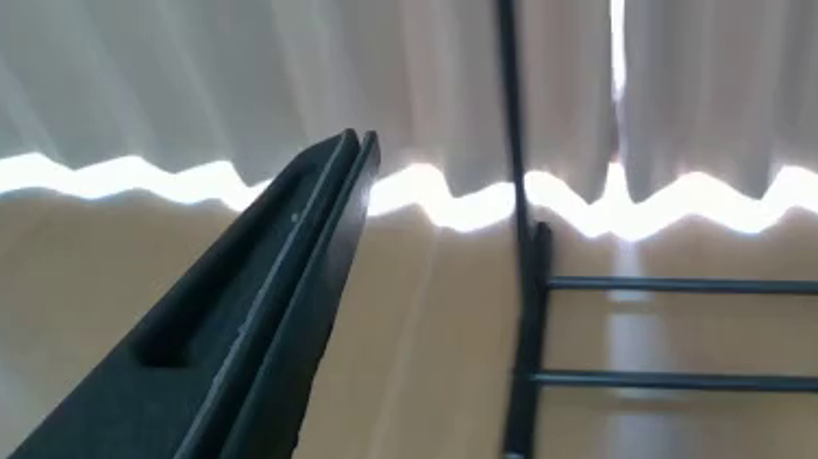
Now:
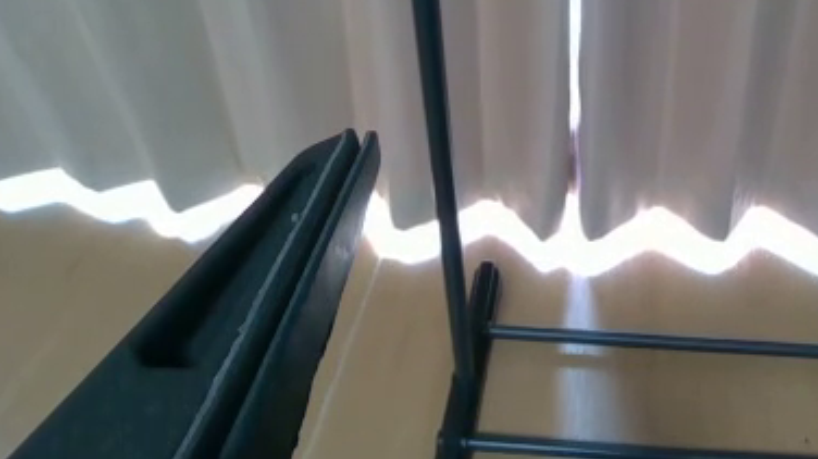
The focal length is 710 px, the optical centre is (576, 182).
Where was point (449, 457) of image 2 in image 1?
[521, 390]
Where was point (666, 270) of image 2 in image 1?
[708, 225]
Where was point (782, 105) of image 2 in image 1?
[809, 64]
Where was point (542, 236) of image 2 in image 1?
[589, 199]
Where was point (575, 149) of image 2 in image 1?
[619, 122]
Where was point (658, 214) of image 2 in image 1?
[697, 177]
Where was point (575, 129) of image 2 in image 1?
[618, 104]
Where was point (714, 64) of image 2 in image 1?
[746, 28]
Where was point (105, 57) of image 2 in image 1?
[185, 47]
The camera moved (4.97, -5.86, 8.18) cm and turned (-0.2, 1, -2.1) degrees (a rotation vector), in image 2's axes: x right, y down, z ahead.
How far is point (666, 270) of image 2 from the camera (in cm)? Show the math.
Same point in image 1: (708, 225)
Lens distortion: small
Corrected for the turn = (708, 225) rotated by (0.2, -1, 2.1) degrees = (694, 227)
Parallax in y = 227 - 270 = -43 px
Pixels from centre = 227 - 182 = 45 px
Depth = (focal length * move down - pixels from centre * move ahead) / parallax = (710 * (-5.86) - 45 * 8.18) / (-43) = (-4160.6 - 368.1) / (-43) = -4528.7 / (-43) = 105.3 cm
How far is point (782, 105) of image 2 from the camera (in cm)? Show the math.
Same point in image 1: (809, 64)
Lens distortion: small
Corrected for the turn = (809, 64) rotated by (0.2, -1, 2.1) degrees = (800, 70)
Parallax in y = 70 - 105 = -35 px
Pixels from centre = 70 - 182 = -112 px
Depth = (focal length * move down - pixels from centre * move ahead) / parallax = (710 * (-5.86) - (-112) * 8.18) / (-35) = (-4160.6 - (-916.16)) / (-35) = -3244.44 / (-35) = 92.7 cm
